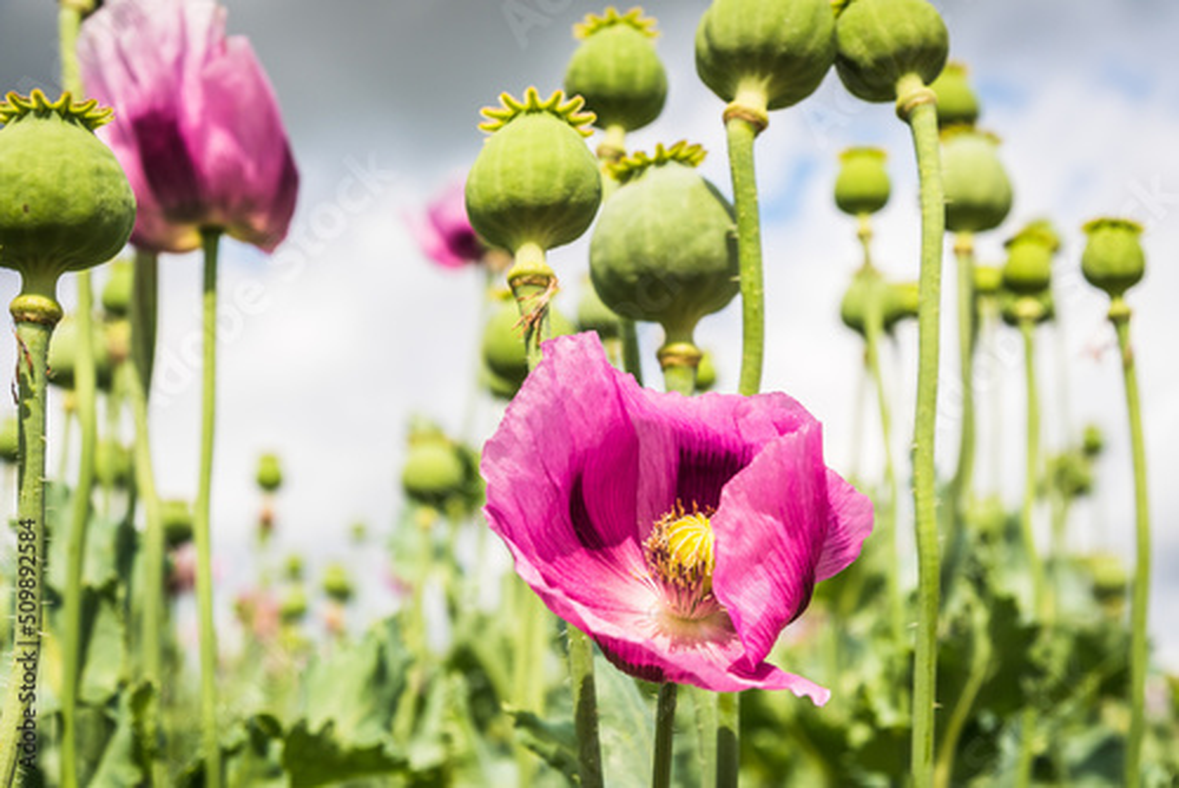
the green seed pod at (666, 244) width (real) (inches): 1.7
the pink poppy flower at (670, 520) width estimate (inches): 3.4
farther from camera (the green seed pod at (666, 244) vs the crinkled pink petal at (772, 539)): green seed pod
